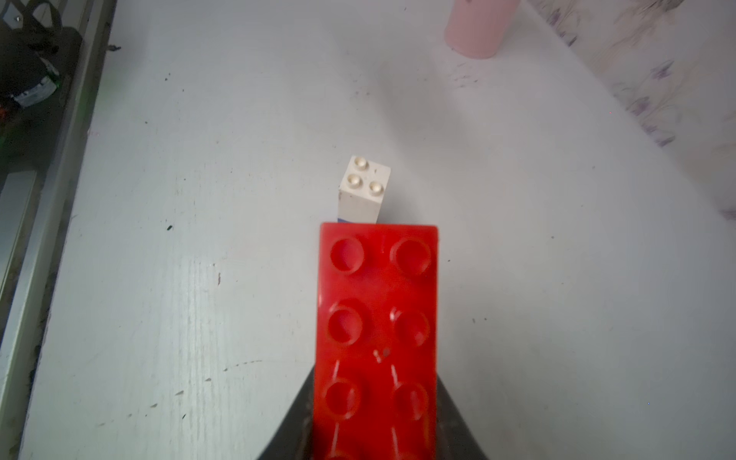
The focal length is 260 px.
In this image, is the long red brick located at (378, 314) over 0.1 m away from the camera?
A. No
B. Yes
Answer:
A.
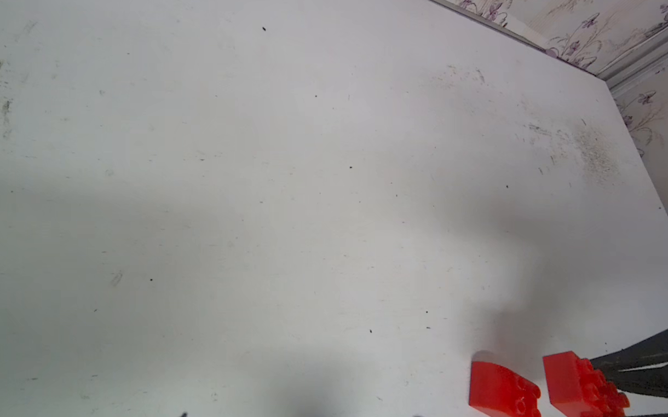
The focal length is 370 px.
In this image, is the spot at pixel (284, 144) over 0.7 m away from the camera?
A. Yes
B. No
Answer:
B.
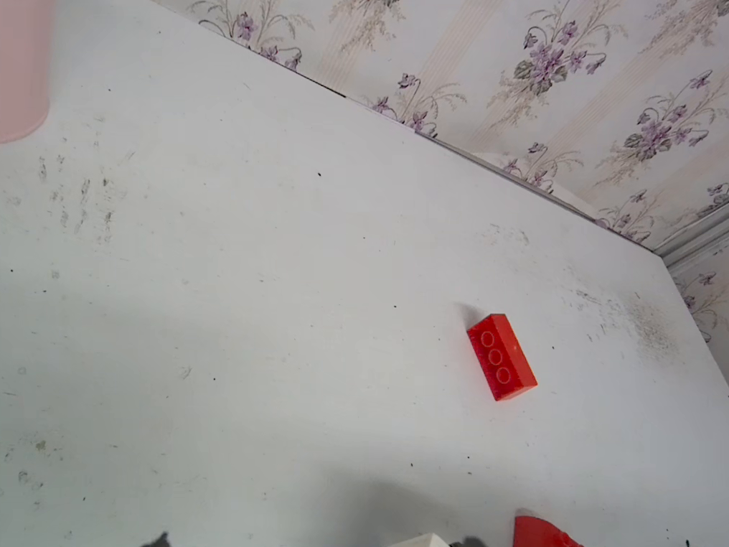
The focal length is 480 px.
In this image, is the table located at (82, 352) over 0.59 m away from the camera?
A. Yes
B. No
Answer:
B.
